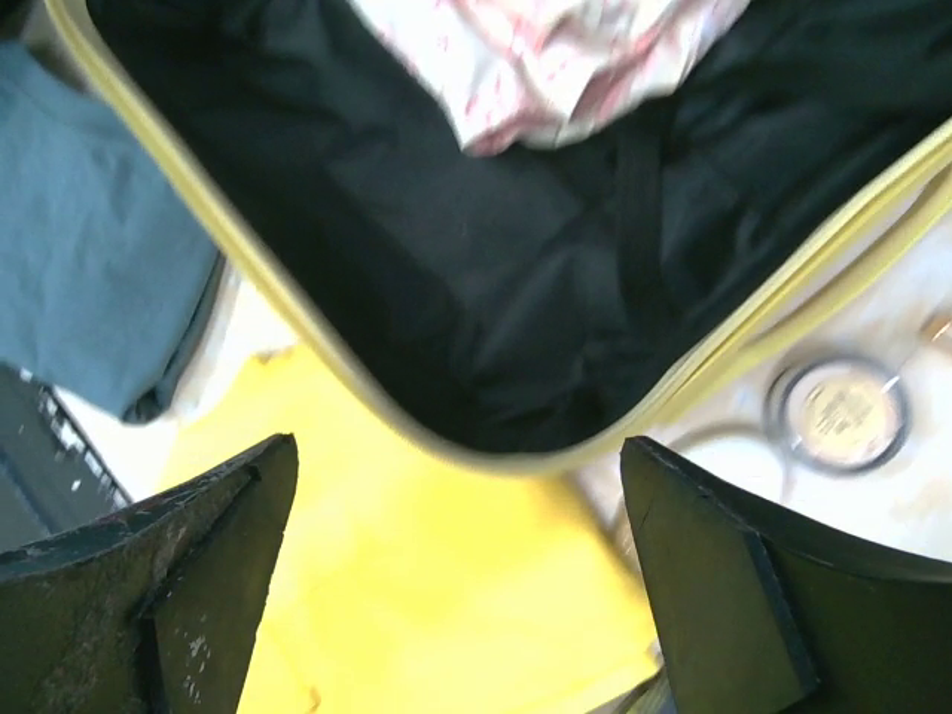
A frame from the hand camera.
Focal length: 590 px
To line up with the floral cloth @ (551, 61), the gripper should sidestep right.
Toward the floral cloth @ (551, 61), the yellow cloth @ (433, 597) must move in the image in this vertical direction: up.
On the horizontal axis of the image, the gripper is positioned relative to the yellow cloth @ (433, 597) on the right.
